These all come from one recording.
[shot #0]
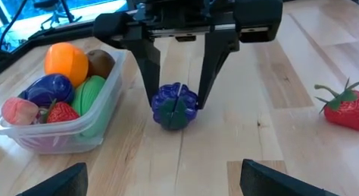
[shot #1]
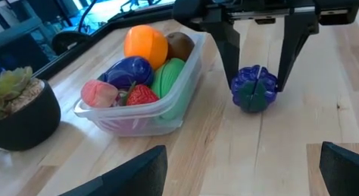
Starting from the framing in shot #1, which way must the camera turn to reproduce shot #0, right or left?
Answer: right
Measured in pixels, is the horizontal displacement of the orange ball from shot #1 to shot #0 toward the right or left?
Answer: left
